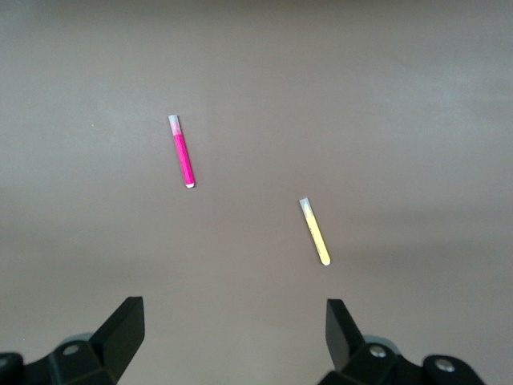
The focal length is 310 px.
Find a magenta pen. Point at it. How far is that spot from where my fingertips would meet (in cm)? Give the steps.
Where the fingertips would meet: at (238, 306), depth ≈ 16.4 cm
Magenta pen: at (184, 160), depth ≈ 56.2 cm
Forward = object depth - fingertip depth = 56.2 - 16.4 = 39.8 cm
Right of the fingertips ≈ -12.3 cm
Down from the fingertips ≈ -11.9 cm
Total distance = √(forward² + right² + down²) = √(39.8² + (-12.3)² + (-11.9)²) = 43.3 cm
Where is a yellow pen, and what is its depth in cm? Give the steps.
Pixel: (305, 204)
Edges: (303, 198), (327, 264)
Size in pixels = √((327 - 303)² + (264 - 198)²) = 70 px
True size ≈ 13.2 cm
Depth = focal length · true size / size in pixels = 310 · 13.2 / 70 = 58.5 cm
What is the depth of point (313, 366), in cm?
60.7
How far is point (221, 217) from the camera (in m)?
0.578
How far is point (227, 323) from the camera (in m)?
0.603
